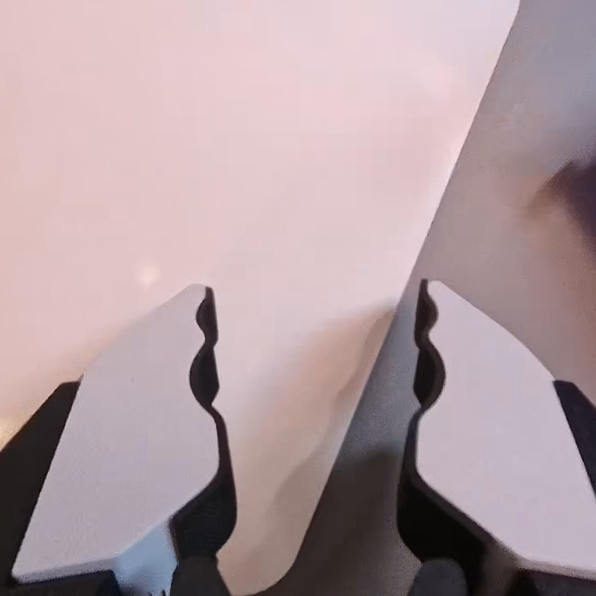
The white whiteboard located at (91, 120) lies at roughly 16.3 centimeters from the camera.
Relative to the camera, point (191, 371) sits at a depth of 9.3 centimeters.
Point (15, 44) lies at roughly 16.6 centimeters from the camera.
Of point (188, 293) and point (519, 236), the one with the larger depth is point (519, 236).
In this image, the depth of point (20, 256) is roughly 16.1 centimeters.
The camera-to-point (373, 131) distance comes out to 15.9 centimeters.
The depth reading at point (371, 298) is 15.6 centimeters.
